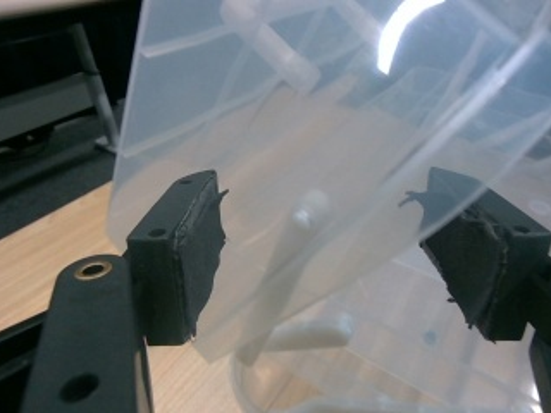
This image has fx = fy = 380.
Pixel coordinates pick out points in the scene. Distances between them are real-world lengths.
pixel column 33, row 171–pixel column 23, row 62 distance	493 millimetres.
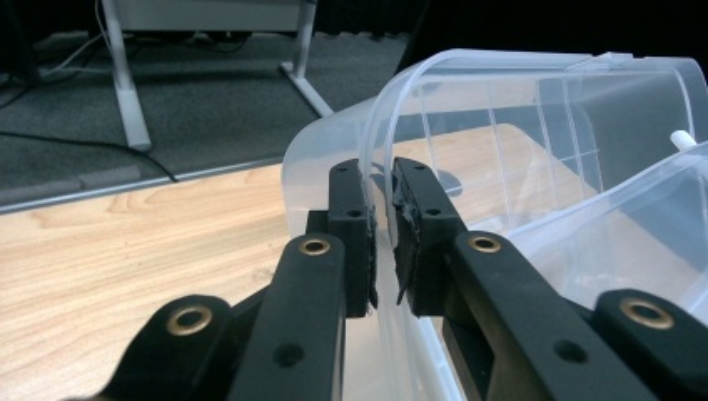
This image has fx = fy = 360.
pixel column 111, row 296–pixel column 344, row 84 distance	1842 millimetres.
